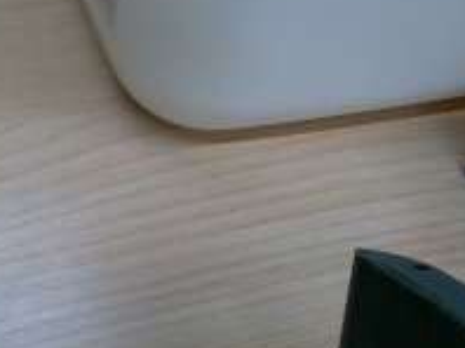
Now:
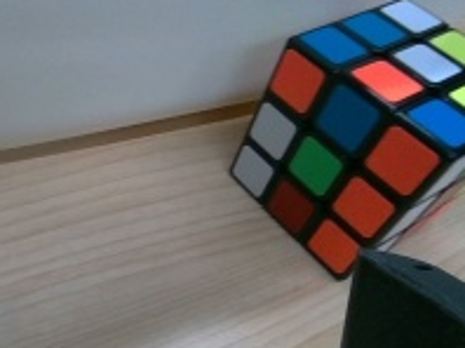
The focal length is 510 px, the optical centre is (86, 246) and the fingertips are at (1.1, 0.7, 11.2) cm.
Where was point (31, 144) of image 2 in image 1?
[254, 126]
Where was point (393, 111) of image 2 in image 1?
out of view
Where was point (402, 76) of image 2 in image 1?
out of view
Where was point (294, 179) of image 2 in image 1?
out of view
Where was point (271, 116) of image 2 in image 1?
out of view
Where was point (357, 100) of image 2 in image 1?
out of view
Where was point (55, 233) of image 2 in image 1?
[281, 225]
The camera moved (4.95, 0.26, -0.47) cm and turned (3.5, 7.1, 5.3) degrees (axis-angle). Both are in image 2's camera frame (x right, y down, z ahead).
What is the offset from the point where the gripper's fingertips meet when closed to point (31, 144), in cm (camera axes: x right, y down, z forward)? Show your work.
In image 1: (254, 126)
Lens distortion: small
Without the rotation = (254, 126) rotated by (-3.5, -7.1, -5.3) degrees = (175, 150)
Disparity in x = 175 - 31 = 144 px
Pixels from centre = 175 - 86 = 89 px
Depth = (focal length * move right - pixels from centre * move ahead) / disparity = (510 * 4.95 - 89 * (-0.47)) / 144 = (2524.5 - (-41.83)) / 144 = 2566.33 / 144 = 17.8 cm
Right of the camera = (x - centre x) * depth / focal length = (31 - 86) * 17.8 / 510 = -1.9 cm
Down from the camera = (y - centre y) * depth / focal length = (144 - 246) * 17.8 / 510 = -3.6 cm
Offset = (right, down, depth) - fingertips = (-1.9, -3.6, 17.8) - (1.1, 0.7, 11.2) = (-3.0, -4.3, 6.6) cm
Would the fingertips close on that exact spot? no
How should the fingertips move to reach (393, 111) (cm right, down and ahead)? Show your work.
In image 1: out of view, so can't triangulate
Depth by eye ~ 12.8 cm
Right of the camera = (x - centre x) * depth / focal length = (393 - 86) * 12.8 / 510 = 7.7 cm
Down from the camera = (y - centre y) * depth / focal length = (111 - 246) * 12.8 / 510 = -3.4 cm
Offset = (right, down, depth) - fingertips = (7.7, -3.4, 12.8) - (1.1, 0.7, 11.2) = (6.6, -4.1, 1.6) cm
Would the fingertips close on that exact spot? no
